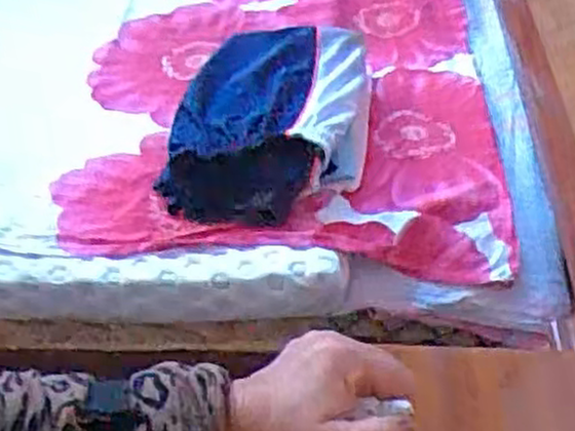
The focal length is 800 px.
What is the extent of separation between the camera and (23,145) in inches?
36.61

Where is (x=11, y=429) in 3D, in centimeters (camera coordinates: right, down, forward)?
(-12.7, 9.9, 37.7)

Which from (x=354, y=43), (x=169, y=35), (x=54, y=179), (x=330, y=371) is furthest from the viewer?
(x=169, y=35)

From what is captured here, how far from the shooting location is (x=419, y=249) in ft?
2.687

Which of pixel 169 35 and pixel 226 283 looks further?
pixel 169 35

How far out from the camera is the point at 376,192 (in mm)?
869

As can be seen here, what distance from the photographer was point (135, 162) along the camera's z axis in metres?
0.900

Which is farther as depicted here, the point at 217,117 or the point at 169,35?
the point at 169,35

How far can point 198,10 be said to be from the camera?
1.155 meters

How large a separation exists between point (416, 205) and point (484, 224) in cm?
7.3

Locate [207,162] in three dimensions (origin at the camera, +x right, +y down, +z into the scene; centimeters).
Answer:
(-8.5, -5.7, 86.3)

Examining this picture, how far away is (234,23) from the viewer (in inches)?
42.57

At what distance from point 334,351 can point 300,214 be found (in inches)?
16.72

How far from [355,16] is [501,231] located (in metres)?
0.447

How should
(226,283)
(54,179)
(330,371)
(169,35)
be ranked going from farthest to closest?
(169,35), (54,179), (226,283), (330,371)

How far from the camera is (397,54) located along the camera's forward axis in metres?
1.065

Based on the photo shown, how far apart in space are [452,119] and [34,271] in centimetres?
49.9

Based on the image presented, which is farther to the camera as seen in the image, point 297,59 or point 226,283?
point 297,59

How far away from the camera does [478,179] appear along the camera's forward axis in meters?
0.877

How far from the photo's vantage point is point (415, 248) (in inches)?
32.26

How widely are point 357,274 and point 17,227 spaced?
35.2 cm

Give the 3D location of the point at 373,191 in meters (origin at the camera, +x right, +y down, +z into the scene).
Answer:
(0.094, -0.026, 0.871)

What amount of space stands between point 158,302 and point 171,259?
0.045 metres
